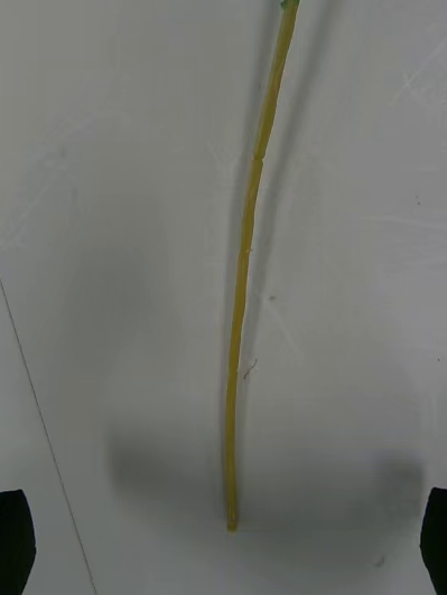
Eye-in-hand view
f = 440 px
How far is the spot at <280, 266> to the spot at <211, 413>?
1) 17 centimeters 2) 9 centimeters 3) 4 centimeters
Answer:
3)
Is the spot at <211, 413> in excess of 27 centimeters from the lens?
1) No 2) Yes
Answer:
1)
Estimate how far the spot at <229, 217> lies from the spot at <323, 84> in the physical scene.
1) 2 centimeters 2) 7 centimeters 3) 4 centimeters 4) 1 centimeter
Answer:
3)
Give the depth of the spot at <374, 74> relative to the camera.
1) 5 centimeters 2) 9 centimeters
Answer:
2)
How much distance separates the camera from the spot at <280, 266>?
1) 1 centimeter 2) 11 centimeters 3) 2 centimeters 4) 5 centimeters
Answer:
2)
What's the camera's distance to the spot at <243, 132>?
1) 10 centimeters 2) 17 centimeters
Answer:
1)
